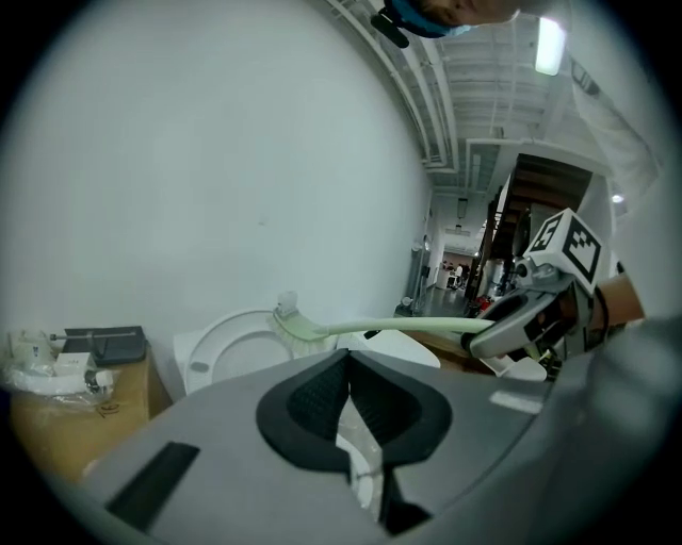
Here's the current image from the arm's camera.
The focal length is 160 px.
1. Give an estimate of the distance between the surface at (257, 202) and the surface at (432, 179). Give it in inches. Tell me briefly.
About 128.1 inches, straight-line.
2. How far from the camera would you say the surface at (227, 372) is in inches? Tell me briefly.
12.0 inches or so.
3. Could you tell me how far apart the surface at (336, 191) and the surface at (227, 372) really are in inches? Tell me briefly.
Looks like 34.5 inches.
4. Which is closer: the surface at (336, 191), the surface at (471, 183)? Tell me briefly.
The surface at (336, 191) is closest.
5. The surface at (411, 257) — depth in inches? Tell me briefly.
86.8 inches or so.
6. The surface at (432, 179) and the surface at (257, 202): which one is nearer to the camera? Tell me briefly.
The surface at (257, 202) is nearer the lens.
